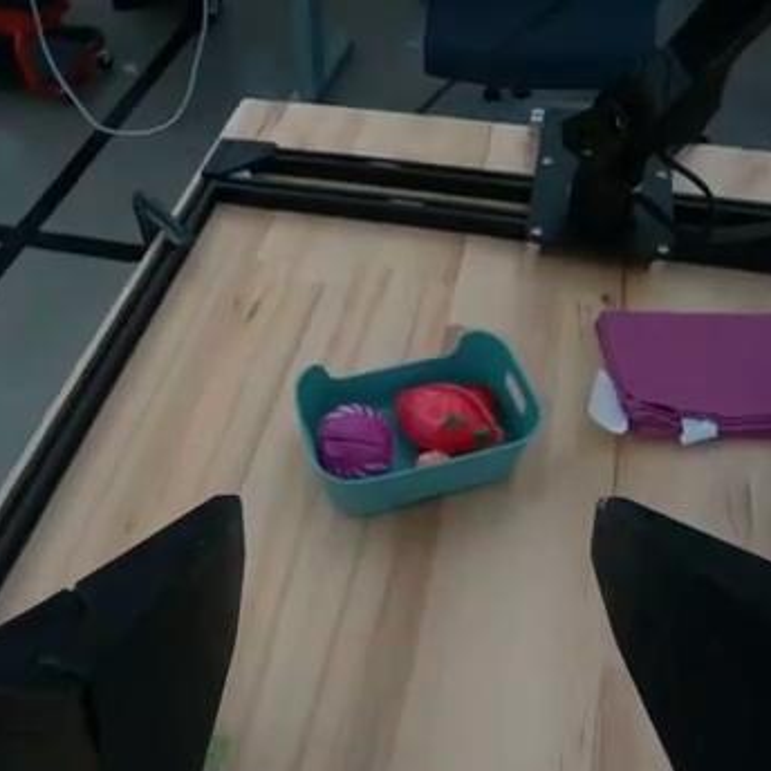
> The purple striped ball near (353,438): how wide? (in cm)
Probably around 5.1 cm.
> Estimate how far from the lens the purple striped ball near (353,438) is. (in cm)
I'd estimate 48.2 cm.
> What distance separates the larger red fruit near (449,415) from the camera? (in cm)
Close to 48.9 cm.
